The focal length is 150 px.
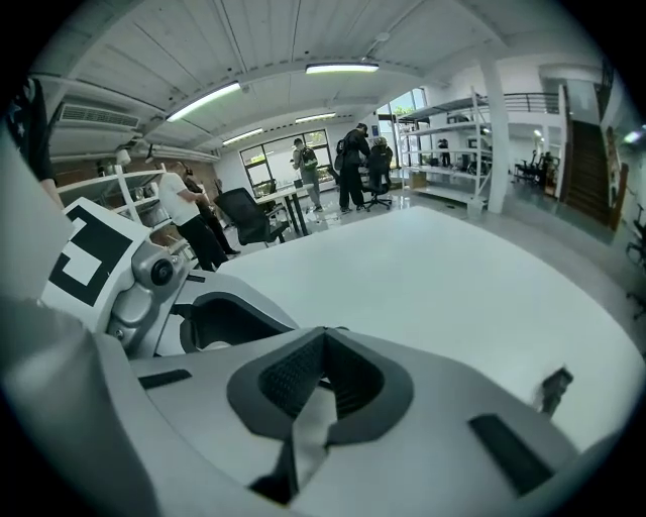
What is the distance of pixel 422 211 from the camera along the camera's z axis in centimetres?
36.7

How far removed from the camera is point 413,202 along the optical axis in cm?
272.6

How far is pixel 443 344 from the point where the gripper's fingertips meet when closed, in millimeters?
127

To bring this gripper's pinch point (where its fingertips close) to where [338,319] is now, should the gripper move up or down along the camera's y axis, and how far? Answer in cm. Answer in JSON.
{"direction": "down", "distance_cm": 2.7}

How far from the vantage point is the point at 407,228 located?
317 millimetres

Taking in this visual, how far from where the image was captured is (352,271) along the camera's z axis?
0.822 ft

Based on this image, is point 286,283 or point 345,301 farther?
point 286,283

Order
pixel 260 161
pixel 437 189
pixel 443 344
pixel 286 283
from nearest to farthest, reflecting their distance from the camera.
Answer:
pixel 443 344 → pixel 286 283 → pixel 437 189 → pixel 260 161

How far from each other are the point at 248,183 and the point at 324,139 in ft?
9.942

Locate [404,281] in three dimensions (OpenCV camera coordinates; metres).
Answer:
(0.114, 0.037, 0.198)

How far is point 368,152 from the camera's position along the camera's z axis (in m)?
2.235

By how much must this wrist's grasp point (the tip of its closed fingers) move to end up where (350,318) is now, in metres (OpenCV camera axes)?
(0.040, 0.024, 0.069)

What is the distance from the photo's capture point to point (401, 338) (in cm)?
13.4

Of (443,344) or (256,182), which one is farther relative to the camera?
(256,182)

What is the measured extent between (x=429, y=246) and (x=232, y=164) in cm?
613.8

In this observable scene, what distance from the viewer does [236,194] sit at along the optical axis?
3.847 feet

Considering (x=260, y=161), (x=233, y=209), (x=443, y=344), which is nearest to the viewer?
(x=443, y=344)

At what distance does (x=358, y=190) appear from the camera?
271.3 cm

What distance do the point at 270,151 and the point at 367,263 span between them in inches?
227.15

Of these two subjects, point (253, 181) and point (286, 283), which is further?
point (253, 181)

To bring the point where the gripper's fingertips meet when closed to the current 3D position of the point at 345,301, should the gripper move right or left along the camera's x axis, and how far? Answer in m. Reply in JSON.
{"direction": "right", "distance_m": 0.037}

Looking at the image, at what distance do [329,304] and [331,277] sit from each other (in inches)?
2.24

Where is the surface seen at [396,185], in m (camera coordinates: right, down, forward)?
(2.001, -1.907, 3.755)

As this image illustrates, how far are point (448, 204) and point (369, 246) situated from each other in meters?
3.165

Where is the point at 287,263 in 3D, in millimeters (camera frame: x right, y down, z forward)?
(-77, 18, 321)

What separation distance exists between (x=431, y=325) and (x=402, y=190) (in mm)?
4363

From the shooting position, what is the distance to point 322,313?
0.631 ft
